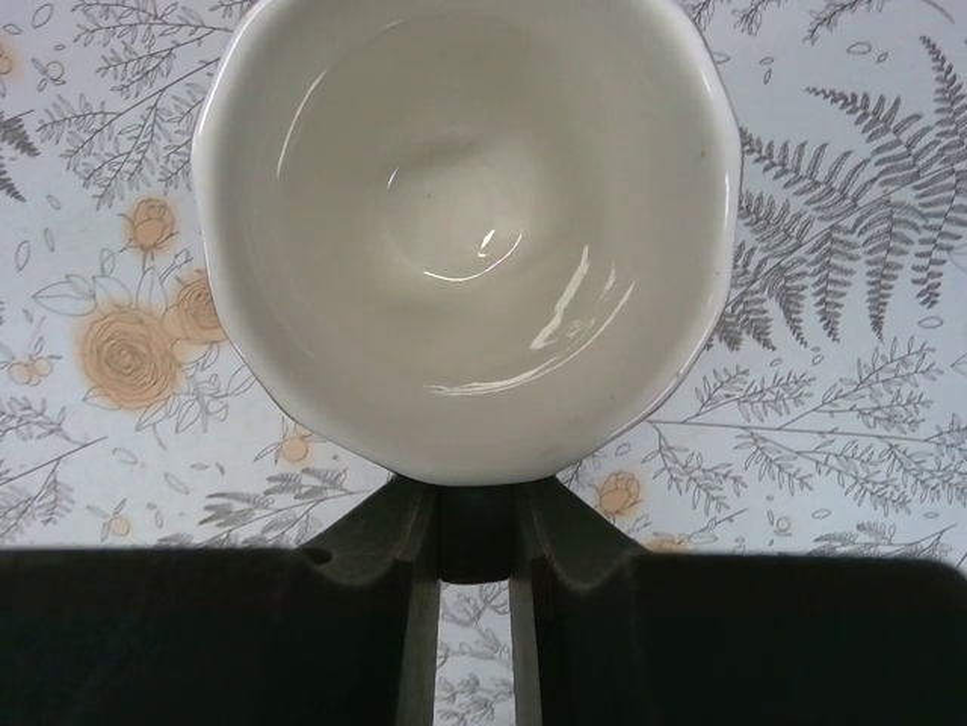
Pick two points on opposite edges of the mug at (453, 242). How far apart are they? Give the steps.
True size ≈ 8.1 cm
Edges: (204, 242), (733, 242)
Size in the image = 733 − 204 = 529 px
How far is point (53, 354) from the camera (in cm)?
24.6
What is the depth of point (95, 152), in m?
0.229
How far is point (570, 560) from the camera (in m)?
0.074
